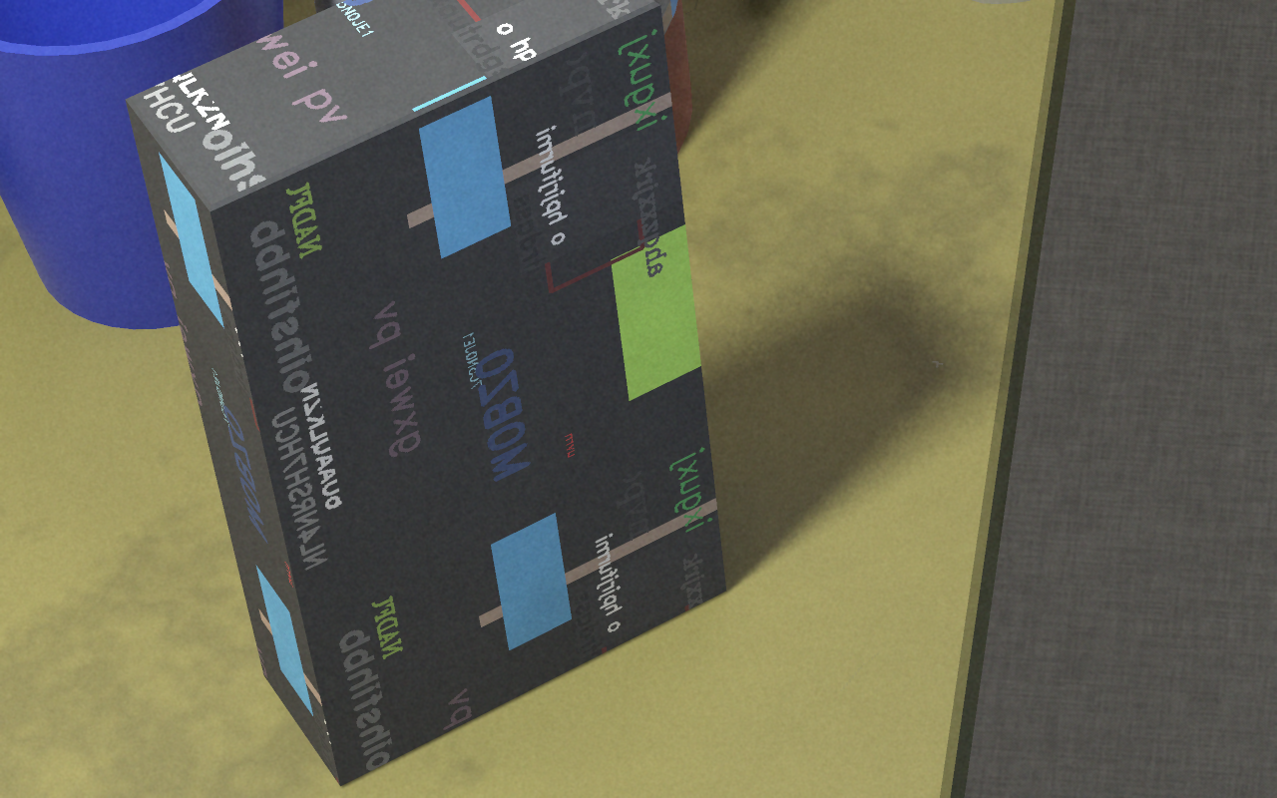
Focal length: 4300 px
- camera range gap the spot at 989,109 over the box seen at 439,349: 0.198 meters
- estimated depth of the spot at 888,464: 0.981 meters
- 3D dist the spot at 716,518 to the box seen at 439,349: 0.106 meters
- the spot at 596,180 observed depth: 0.851 meters
- depth reading for the spot at 118,269: 1.011 meters
- the spot at 14,209 depth value: 1.013 meters
